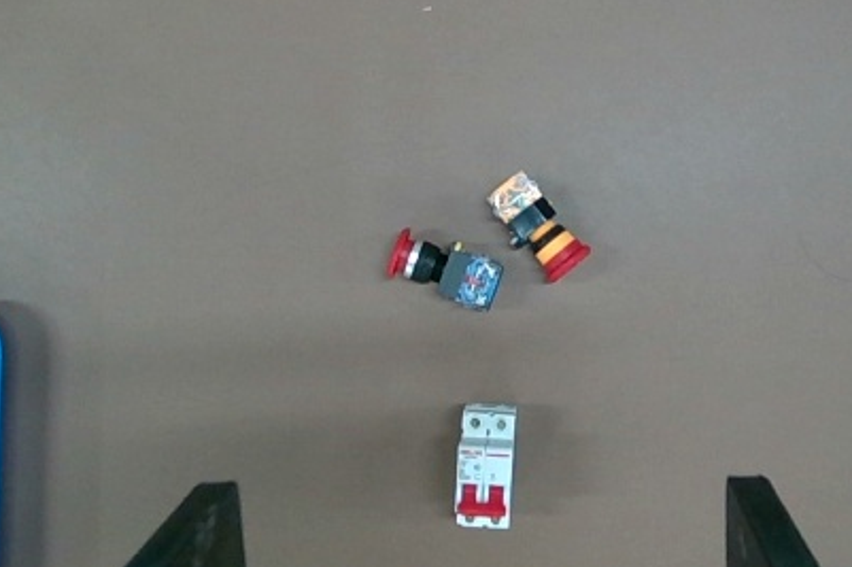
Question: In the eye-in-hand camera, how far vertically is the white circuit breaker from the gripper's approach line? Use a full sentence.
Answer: According to the wrist camera, the white circuit breaker sits relative to the claw's center line at 7 in down.

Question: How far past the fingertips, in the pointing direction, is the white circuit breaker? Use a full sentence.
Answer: In the pointing direction, the distance still to close between the jaws and the white circuit breaker is 14 in.

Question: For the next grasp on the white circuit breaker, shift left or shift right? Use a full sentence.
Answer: To reach the white circuit breaker, the hand has to go left.

